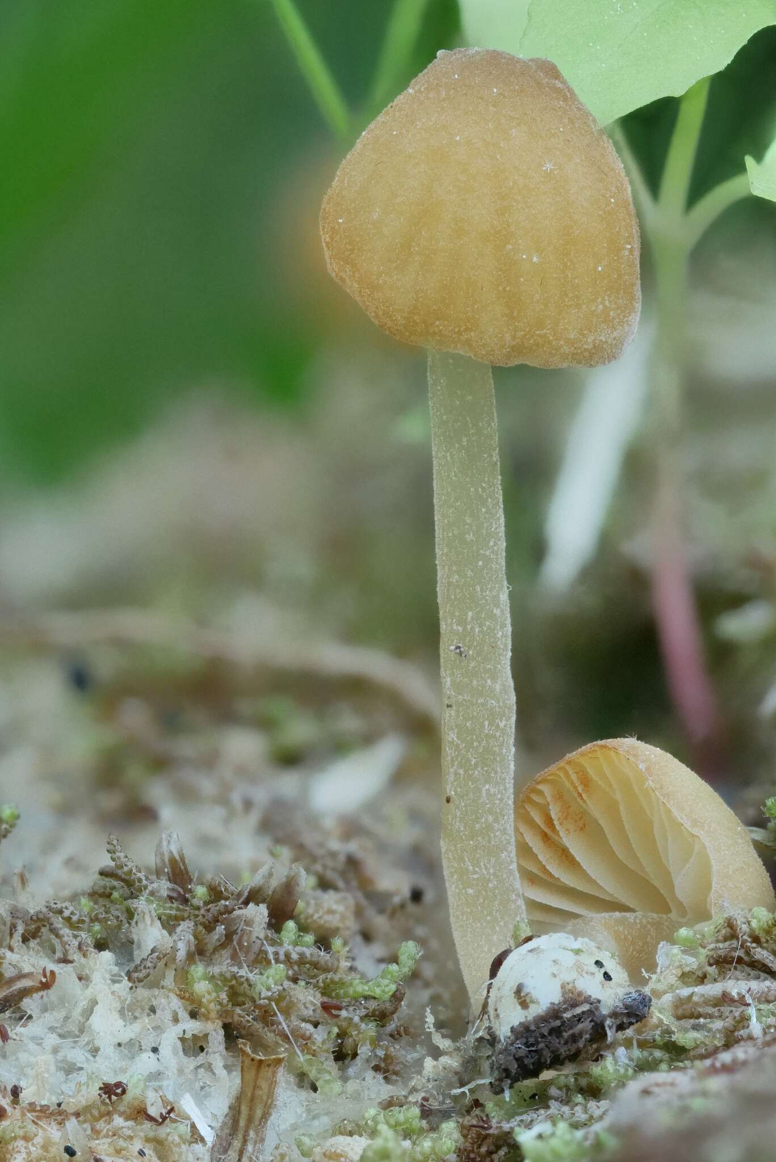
* **estimated depth of the mushroom stem @ <475, 667> (meters):** 0.05
* **distance from camera to the reddish plant stem @ <670, 526> (meters):** 0.07
* **the mushroom stem @ <475, 667> major axis length (meters):** 0.02
